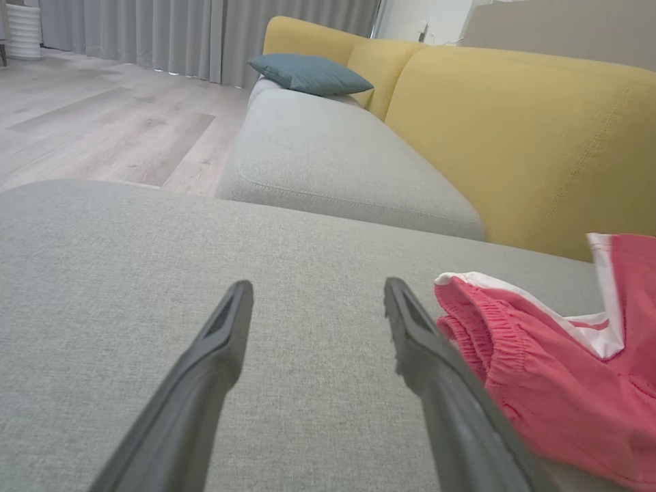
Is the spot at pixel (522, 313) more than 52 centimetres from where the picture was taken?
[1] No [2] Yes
1
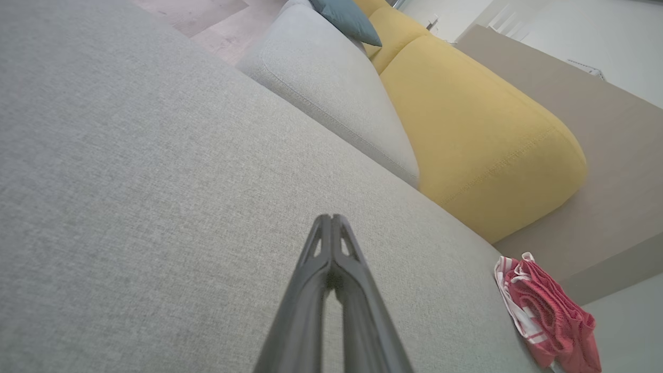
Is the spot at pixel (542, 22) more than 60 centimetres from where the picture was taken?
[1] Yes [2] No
1
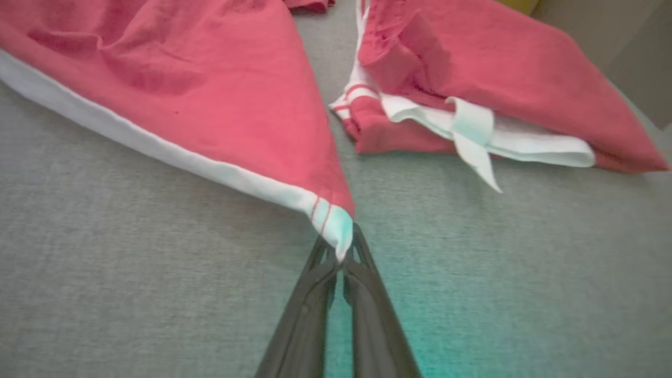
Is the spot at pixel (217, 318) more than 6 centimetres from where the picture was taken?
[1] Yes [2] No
1
